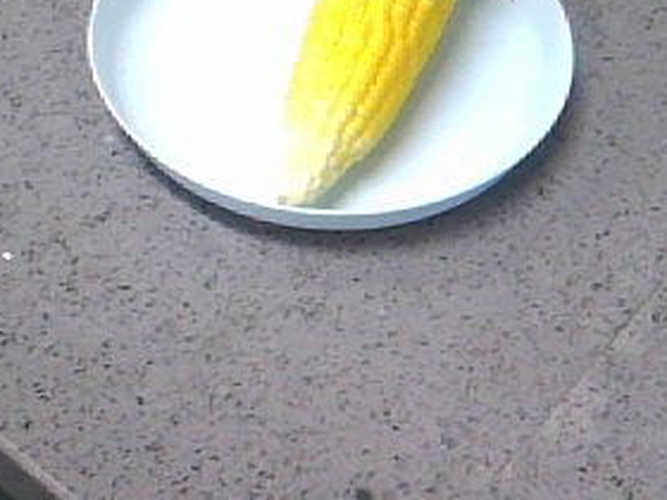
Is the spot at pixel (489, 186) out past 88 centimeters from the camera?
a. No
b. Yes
a.
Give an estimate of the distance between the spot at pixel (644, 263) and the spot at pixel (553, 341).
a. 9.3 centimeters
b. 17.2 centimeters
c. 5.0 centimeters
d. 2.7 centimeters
c.
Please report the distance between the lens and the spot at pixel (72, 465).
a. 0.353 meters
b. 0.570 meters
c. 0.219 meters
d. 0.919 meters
a.
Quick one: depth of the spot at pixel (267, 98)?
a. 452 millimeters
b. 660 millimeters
a.
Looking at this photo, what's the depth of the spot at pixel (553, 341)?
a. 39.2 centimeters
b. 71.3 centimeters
a.
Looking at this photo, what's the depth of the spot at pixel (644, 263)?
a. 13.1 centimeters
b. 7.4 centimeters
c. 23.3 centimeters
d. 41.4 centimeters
d.
